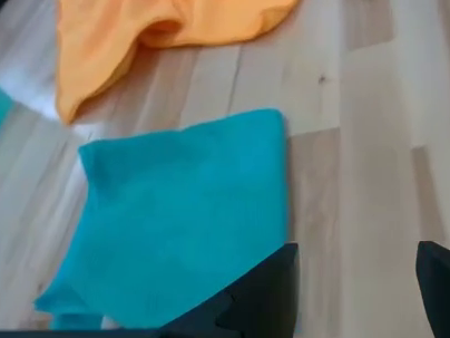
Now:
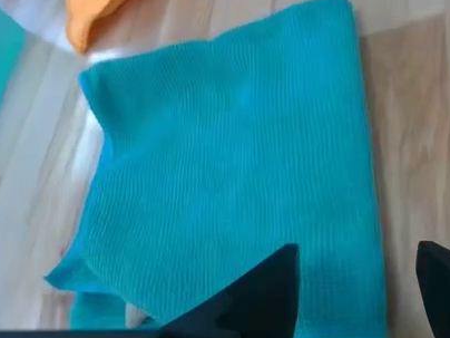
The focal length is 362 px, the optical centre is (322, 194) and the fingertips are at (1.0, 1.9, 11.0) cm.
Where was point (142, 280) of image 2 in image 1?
[121, 299]
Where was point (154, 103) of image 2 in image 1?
[135, 172]
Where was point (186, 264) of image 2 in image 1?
[158, 289]
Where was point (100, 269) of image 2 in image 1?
[86, 291]
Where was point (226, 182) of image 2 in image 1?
[187, 233]
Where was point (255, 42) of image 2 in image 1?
[214, 135]
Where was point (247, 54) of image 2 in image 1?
[208, 142]
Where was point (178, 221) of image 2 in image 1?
[149, 260]
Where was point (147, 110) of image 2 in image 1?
[129, 178]
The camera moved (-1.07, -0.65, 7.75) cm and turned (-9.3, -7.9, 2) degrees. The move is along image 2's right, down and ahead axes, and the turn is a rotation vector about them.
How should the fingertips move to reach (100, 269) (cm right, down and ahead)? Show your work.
In image 1: (86, 291)
Lens distortion: small
Without the rotation = (86, 291) rotated by (9.3, 7.9, -2) degrees = (159, 232)
Disparity in x = 159 - 100 = 59 px
Pixels from centre = 159 - 322 = -163 px
Depth = (focal length * move right - pixels from centre * move ahead) / disparity = (362 * (-1.07) - (-163) * 7.75) / 59 = (-387.34 - (-1263.25)) / 59 = 875.91 / 59 = 14.8 cm
Right of the camera = (x - centre x) * depth / focal length = (100 - 322) * 14.8 / 362 = -9.1 cm
Down from the camera = (y - centre y) * depth / focal length = (269 - 194) * 14.8 / 362 = 3.1 cm
Offset = (right, down, depth) - fingertips = (-9.1, 3.1, 14.8) - (1.0, 1.9, 11.0) = (-10.1, 1.2, 3.8) cm
Would the fingertips close on that exact spot? no
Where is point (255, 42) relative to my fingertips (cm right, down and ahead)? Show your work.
In image 1: (214, 135)
Lens distortion: small
Without the rotation = (214, 135) rotated by (9.3, 7.9, -2) degrees = (260, 78)
Disparity in y = 78 - 42 = 36 px
Pixels from centre = 78 - 194 = -116 px
Depth = (focal length * move down - pixels from centre * move ahead) / disparity = (362 * (-0.65) - (-116) * 7.75) / 36 = (-235.3 - (-899)) / 36 = 663.7 / 36 = 18.4 cm
Right of the camera = (x - centre x) * depth / focal length = (255 - 322) * 18.4 / 362 = -3.4 cm
Down from the camera = (y - centre y) * depth / focal length = (42 - 194) * 18.4 / 362 = -7.7 cm
Offset = (right, down, depth) - fingertips = (-3.4, -7.7, 18.4) - (1.0, 1.9, 11.0) = (-4.4, -9.6, 7.4) cm
Would the fingertips close on that exact spot? no
